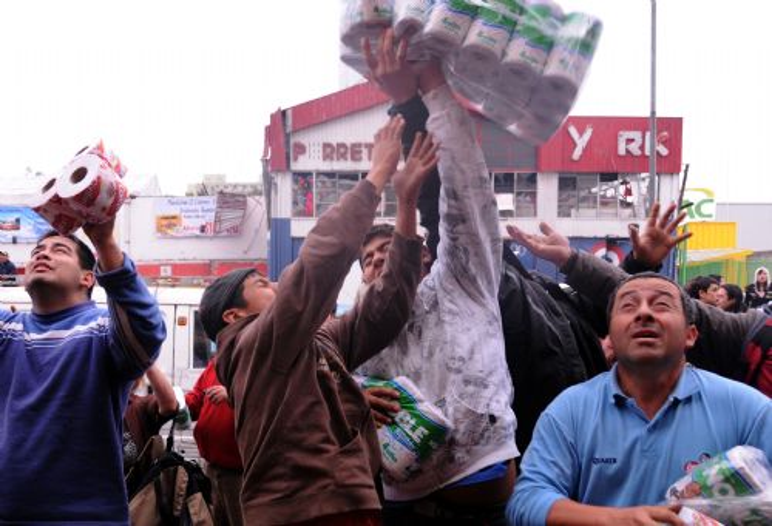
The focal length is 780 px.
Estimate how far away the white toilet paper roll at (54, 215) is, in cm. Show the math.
Edges: (39, 196), (77, 230)
Actual size ≈ 14.7 cm
Apparent size = √((77 − 39)² + (230 − 196)²) = 51 px
Distance = focal length × actual size / apparent size = 780 × 14.7 / 51 = 224.8 cm
